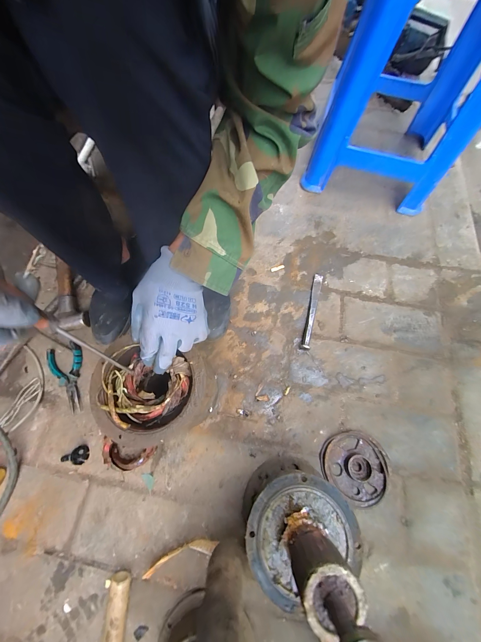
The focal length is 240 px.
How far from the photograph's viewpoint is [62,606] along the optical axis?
42.7 cm

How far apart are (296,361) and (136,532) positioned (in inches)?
17.93

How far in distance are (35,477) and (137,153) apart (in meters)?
0.631

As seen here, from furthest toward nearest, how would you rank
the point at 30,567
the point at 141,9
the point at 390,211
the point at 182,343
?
the point at 390,211 → the point at 30,567 → the point at 182,343 → the point at 141,9

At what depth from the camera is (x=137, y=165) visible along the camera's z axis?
0.762 feet

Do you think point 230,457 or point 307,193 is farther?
point 307,193

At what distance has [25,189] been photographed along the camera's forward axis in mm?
250

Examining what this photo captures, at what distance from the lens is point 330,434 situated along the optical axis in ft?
1.650

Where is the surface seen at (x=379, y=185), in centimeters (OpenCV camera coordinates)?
(42.3, -41.2, 74.2)

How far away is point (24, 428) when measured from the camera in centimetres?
52.1

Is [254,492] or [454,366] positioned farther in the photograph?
[454,366]

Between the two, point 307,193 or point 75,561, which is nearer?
point 75,561

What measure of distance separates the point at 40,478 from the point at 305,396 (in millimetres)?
569

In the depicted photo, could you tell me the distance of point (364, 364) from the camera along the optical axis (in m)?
0.552

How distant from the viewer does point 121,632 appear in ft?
1.317

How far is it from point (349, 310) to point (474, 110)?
504 mm

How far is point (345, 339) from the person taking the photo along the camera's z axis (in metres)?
0.578

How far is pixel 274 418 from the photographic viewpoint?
1.697 feet

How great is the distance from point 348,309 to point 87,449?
0.660 meters

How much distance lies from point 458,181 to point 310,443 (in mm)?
968

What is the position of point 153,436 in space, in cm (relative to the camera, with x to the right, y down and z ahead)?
(-11.8, 15.5, 33.0)

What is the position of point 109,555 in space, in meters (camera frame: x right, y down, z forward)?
(-0.242, 0.432, 0.450)

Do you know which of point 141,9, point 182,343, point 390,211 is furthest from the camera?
point 390,211
